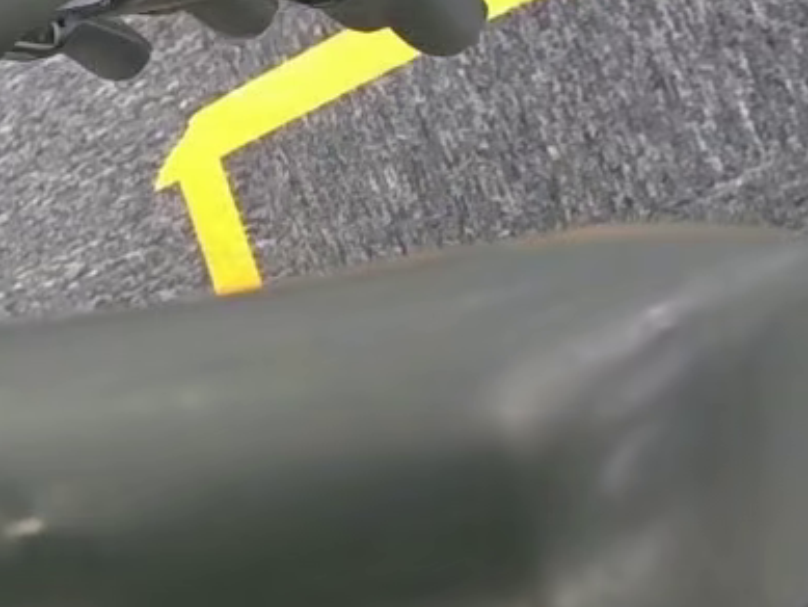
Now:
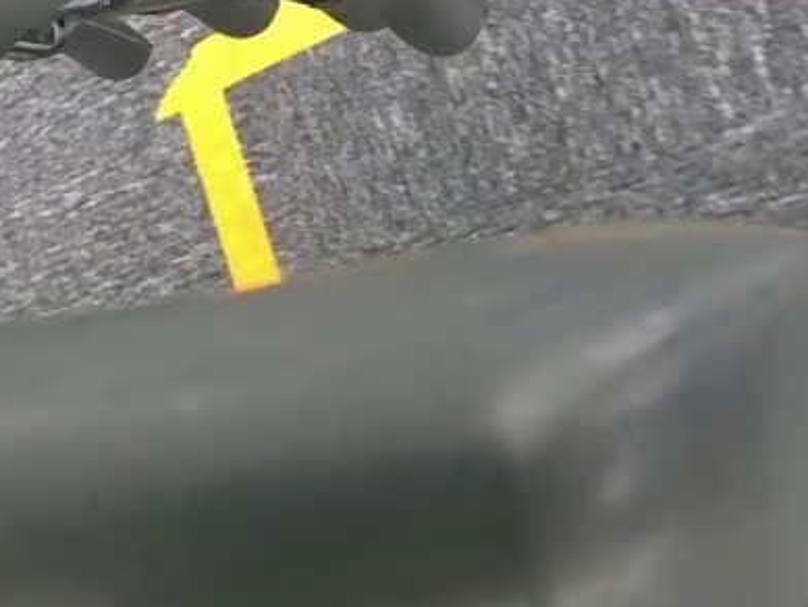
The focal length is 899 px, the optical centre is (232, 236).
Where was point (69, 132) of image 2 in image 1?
[70, 203]
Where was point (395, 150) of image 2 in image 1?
[391, 212]
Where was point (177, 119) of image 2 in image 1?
[176, 188]
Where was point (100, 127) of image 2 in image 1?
[100, 198]
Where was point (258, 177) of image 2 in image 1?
[257, 243]
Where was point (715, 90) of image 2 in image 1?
[704, 144]
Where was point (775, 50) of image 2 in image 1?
[760, 104]
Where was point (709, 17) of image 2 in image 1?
[693, 74]
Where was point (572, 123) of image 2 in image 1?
[564, 181]
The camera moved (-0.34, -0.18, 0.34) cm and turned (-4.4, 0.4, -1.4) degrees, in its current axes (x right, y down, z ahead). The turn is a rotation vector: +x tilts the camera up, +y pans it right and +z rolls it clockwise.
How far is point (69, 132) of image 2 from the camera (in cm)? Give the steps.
Same point in image 1: (70, 203)
Lens distortion: small
Without the rotation = (70, 203) rotated by (4.4, -0.4, 1.4) degrees = (64, 129)
Parallax in x = 64 - 69 = -5 px, too small to triangulate
Depth by eye ≈ 54.7 cm
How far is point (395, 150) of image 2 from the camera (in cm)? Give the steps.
Same point in image 1: (391, 212)
Lens distortion: small
Without the rotation = (391, 212) rotated by (4.4, -0.4, 1.4) degrees = (387, 147)
Parallax in x = 387 - 395 = -8 px, too small to triangulate
Depth by eye ≈ 46.1 cm
